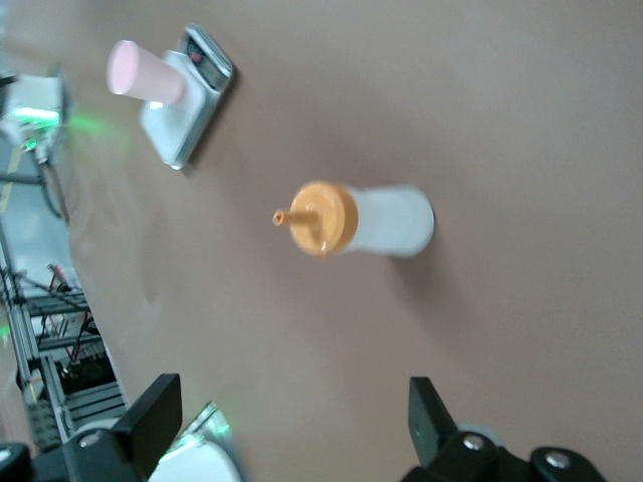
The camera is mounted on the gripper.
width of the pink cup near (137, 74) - 0.066 metres
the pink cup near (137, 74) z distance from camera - 0.544 metres
